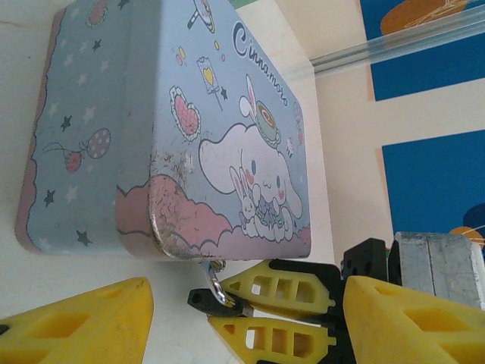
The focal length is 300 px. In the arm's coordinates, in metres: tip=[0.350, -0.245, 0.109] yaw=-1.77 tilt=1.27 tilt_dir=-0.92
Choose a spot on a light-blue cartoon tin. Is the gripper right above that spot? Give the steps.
Light-blue cartoon tin: at (227, 129)
Spot straight below the gripper: (62, 292)
Gap right in the picture ≈ 0.011 m
Gap up in the picture ≈ 0.067 m
Picture right, in the arm's axes = (cos(yaw), sin(yaw)) = (cos(-1.77), sin(-1.77)) = (-0.198, -0.980)
Picture up, in the arm's axes = (-sin(yaw), cos(yaw)) = (0.980, -0.198)
Move = gap right * picture right + gap up * picture up = 0.011 * (-0.198, -0.980) + 0.067 * (0.980, -0.198) = (0.063, -0.024) m
Goal = tip + move = (0.350, -0.245) + (0.063, -0.024) = (0.413, -0.269) m
Length of the move = sqrt(0.063^2 + (-0.024)^2) = 0.067 m
Lined up (within 0.02 m)? 0.067 >= 0.02, so no
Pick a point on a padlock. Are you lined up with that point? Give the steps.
Padlock: at (214, 281)
Spot straight below the gripper: (62, 292)
Gap right in the picture ≈ 0.040 m
Gap up in the picture ≈ 0.004 m
Picture right, in the arm's axes = (cos(yaw), sin(yaw)) = (cos(-1.77), sin(-1.77)) = (-0.198, -0.980)
Picture up, in the arm's axes = (-sin(yaw), cos(yaw)) = (0.980, -0.198)
Move = gap right * picture right + gap up * picture up = 0.040 * (-0.198, -0.980) + 0.004 * (0.980, -0.198) = (-0.004, -0.040) m
Goal = tip + move = (0.350, -0.245) + (-0.004, -0.040) = (0.346, -0.285) m
Length of the move = sqrt((-0.004)^2 + (-0.040)^2) = 0.040 m
Lined up (within 0.02 m)? 0.040 >= 0.02, so no
